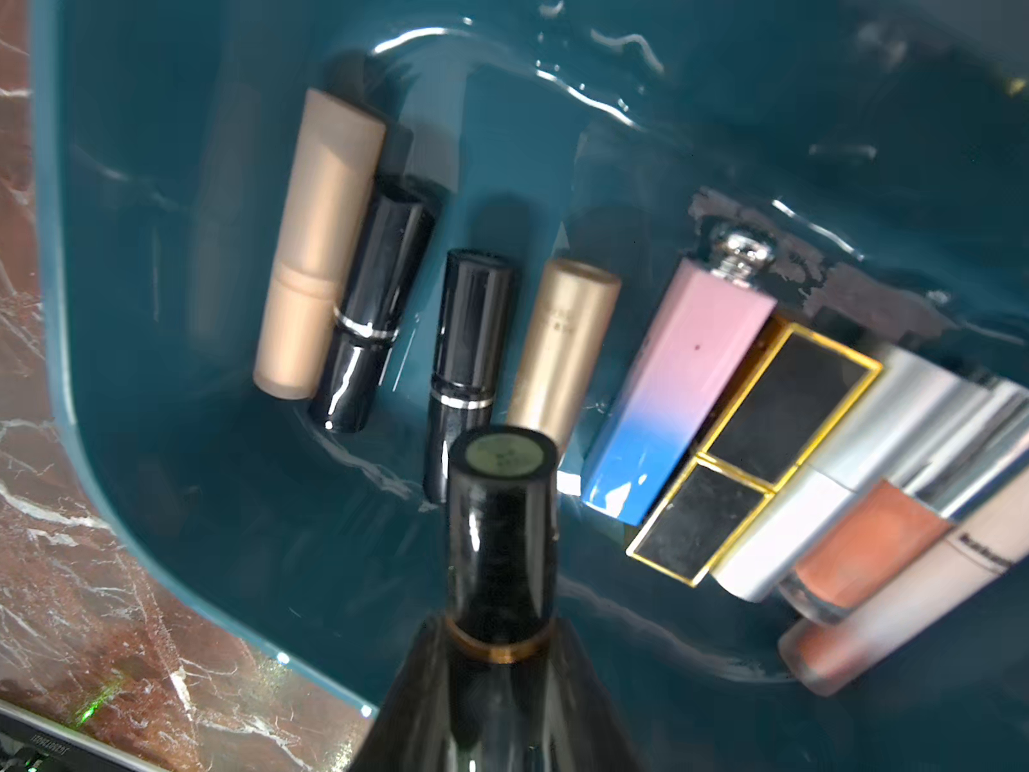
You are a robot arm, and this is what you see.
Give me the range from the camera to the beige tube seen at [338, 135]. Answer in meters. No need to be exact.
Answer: 0.11 meters
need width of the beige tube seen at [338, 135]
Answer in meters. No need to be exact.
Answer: 0.02 meters
